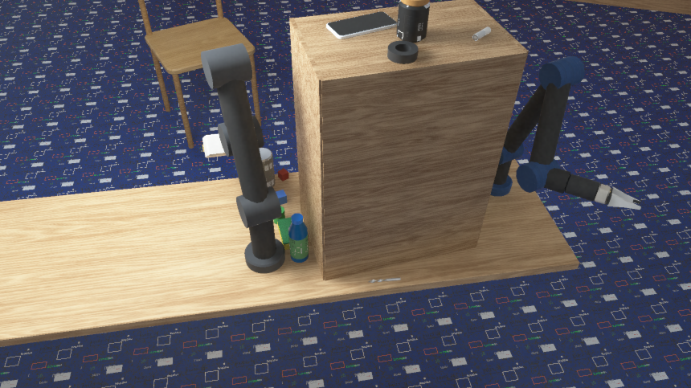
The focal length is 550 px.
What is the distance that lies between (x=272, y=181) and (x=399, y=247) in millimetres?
480

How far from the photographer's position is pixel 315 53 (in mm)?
1115

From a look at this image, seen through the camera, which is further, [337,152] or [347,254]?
[347,254]

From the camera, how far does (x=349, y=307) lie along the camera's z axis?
2.132 metres

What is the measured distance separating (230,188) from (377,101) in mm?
757

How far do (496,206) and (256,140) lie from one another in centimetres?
78.9

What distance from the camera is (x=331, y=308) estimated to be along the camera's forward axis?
212.8cm

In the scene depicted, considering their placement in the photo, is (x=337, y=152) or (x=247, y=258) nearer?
(x=337, y=152)

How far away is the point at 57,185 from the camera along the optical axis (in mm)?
2620

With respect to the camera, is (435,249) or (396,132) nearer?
(396,132)

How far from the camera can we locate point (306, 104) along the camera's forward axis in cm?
121.7

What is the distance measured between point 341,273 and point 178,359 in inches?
33.90

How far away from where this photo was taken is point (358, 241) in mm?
1383

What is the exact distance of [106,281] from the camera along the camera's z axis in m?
1.442

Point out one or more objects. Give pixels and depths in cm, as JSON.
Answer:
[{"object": "jar", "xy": [413, 16], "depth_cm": 110.9}, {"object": "phone", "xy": [361, 25], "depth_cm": 119.1}, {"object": "bottle", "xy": [298, 238], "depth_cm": 143.1}]

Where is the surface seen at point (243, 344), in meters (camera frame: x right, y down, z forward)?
(-0.371, 0.549, 2.008)

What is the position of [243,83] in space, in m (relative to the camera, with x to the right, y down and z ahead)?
(-0.227, -0.247, 1.226)

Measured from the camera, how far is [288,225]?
1.558m
